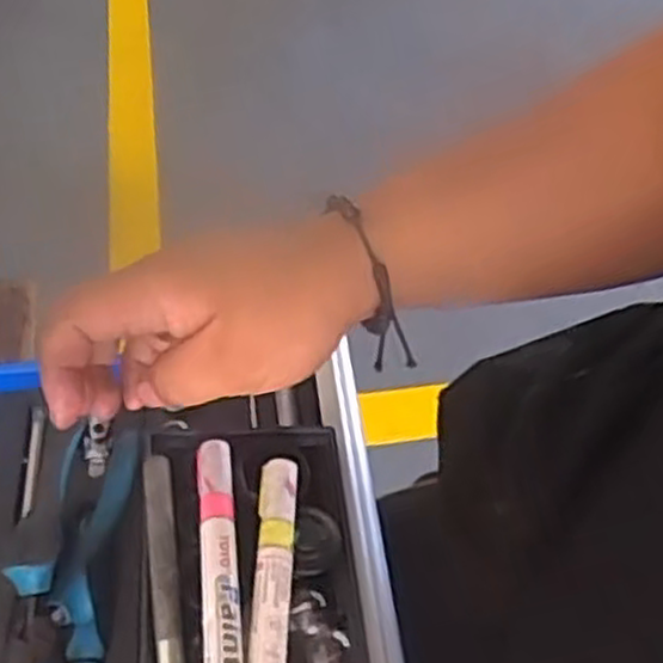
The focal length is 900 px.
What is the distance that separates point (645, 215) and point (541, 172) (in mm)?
48

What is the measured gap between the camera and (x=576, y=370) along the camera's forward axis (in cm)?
50.1

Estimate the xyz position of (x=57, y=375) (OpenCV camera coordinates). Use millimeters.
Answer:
(-110, 18, 354)

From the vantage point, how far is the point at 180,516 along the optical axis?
1.346 feet

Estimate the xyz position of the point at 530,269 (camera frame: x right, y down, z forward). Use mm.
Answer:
(86, -28, 400)

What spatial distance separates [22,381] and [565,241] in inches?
11.92

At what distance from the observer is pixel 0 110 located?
236.4 cm

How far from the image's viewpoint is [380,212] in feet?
1.234

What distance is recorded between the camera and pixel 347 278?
14.42 inches

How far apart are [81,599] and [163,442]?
8.1cm

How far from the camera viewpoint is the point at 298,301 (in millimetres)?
355

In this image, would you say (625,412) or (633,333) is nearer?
(625,412)

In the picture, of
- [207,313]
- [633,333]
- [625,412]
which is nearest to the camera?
[207,313]

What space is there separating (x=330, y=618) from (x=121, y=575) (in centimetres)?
11.0

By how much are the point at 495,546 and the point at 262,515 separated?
131 mm

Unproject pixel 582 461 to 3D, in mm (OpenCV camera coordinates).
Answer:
(119, 62, 455)

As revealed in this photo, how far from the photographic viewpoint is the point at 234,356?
34.8cm

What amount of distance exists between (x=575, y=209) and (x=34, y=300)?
1.454m

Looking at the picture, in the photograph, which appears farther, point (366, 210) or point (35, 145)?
point (35, 145)

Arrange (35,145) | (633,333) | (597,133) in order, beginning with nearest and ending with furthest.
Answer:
(597,133), (633,333), (35,145)

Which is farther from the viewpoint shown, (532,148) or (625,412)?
(625,412)

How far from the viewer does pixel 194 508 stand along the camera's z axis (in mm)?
416

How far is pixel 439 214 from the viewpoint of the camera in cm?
38.0
